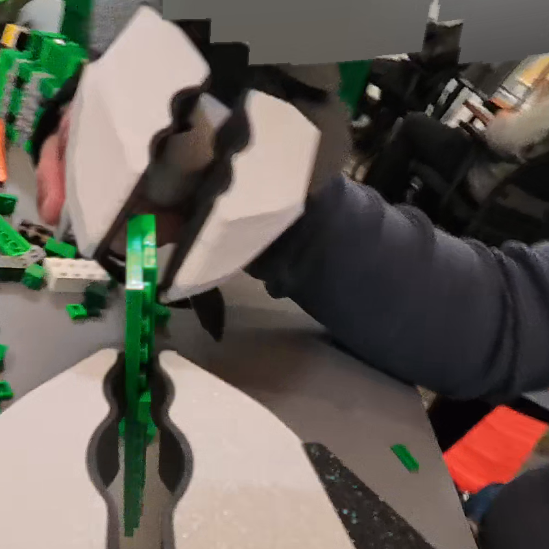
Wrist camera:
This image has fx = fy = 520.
Which one is less deep in the scene, point (222, 169) or point (355, 334)? Use a full sentence.

Point (222, 169) and point (355, 334) differ in depth, and the closer of them is point (222, 169).

Is point (142, 294) set back farther from the camera than point (267, 542)?

Yes.

Quick one: depth of point (325, 419)? Tell me briefly.

From the lens, point (325, 419) is about 29.9 cm away.

Along the optical axis, what's the offset from point (195, 257) to point (331, 217)? Use a full sentence.

The offset in depth of point (331, 217) relative to point (195, 257) is 19.3 cm.

